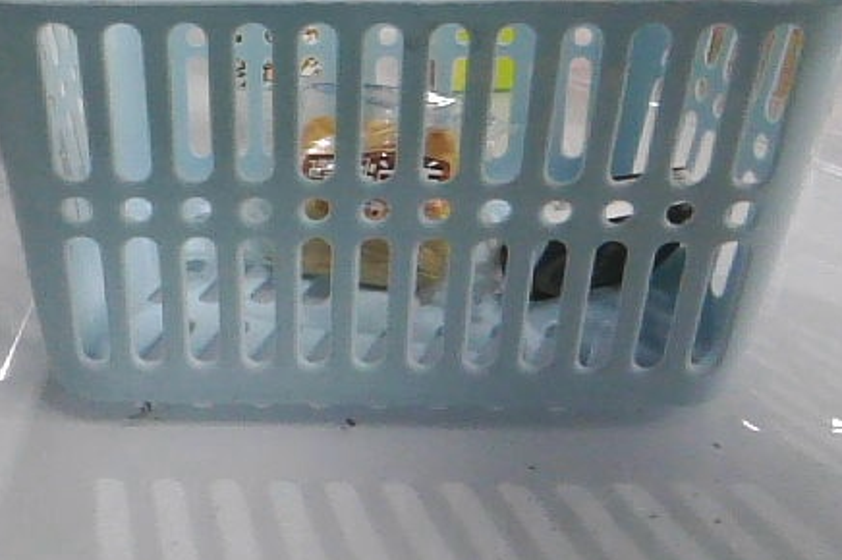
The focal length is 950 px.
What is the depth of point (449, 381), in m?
0.332
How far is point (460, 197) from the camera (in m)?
0.298
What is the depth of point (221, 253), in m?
0.311
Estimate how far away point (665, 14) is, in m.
0.270
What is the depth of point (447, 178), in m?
0.295
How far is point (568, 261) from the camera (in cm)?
31.0
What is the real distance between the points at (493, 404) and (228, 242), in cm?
12.3
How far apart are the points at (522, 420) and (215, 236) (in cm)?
13.6
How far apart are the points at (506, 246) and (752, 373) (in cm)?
13.8
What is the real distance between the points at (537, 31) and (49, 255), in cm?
17.2
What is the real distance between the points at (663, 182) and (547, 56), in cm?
5.9
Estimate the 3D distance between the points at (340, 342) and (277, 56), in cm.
10.6
